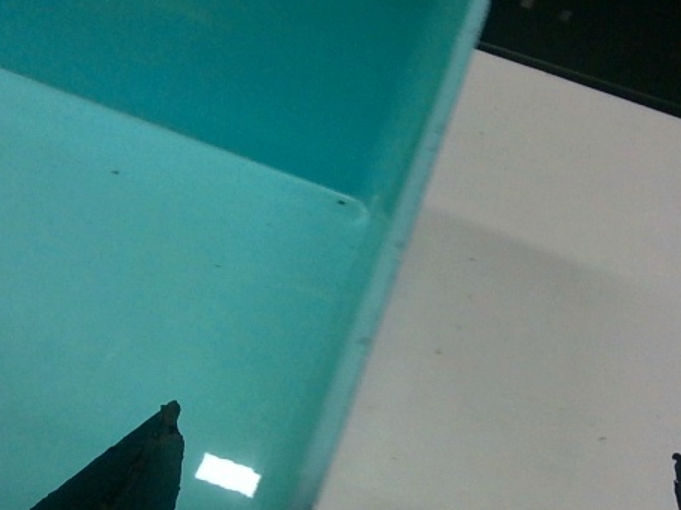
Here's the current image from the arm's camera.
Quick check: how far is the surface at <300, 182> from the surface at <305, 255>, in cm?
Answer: 2.9 cm.
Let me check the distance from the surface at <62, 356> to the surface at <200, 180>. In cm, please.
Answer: 7.4 cm.
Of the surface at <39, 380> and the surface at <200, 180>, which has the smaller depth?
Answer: The surface at <39, 380>.
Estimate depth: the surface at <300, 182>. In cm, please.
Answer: 22.3 cm.
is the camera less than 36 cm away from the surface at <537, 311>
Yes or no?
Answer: Yes.
